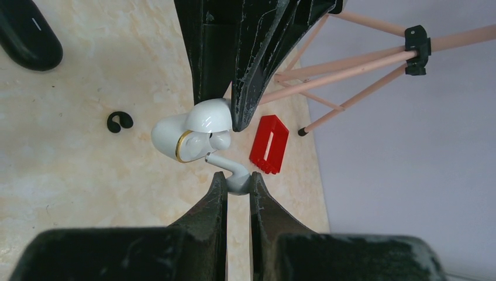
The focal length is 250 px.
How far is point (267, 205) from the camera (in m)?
0.09
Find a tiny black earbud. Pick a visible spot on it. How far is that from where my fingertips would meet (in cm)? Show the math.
Where the fingertips would meet: pixel (241, 177), depth ≈ 14.9 cm
Tiny black earbud: pixel (126, 122), depth ≈ 28.1 cm
Ahead = object depth − fingertip depth = 28.1 − 14.9 = 13.2 cm
Right of the fingertips ≈ -13.2 cm
Down from the fingertips ≈ -4.2 cm
Distance = √(ahead² + right² + down²) = √(13.2² + (-13.2)² + (-4.2)²) = 19.1 cm
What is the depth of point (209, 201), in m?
0.10
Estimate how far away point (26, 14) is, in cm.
20.4
